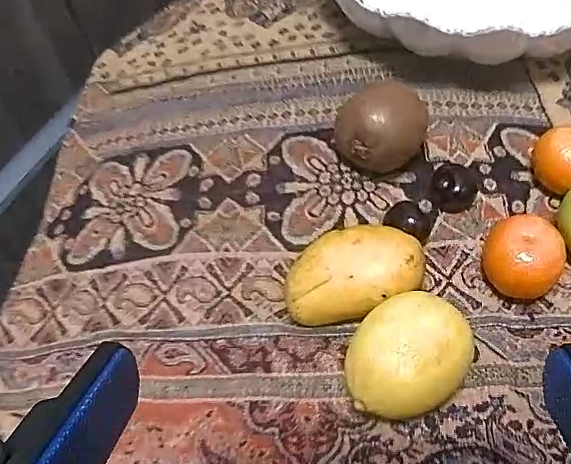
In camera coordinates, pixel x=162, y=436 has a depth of 24.8 centimeters.
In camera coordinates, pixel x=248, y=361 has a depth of 26.5 centimeters.
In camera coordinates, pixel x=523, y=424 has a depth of 21.6 centimeters.
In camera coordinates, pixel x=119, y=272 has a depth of 31.3 centimeters.
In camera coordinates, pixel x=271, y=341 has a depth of 26.5 centimeters.
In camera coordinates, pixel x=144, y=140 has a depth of 37.9 centimeters.
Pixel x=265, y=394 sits 25.3 centimeters from the camera.
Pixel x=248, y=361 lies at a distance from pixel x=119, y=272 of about 10.8 centimeters.
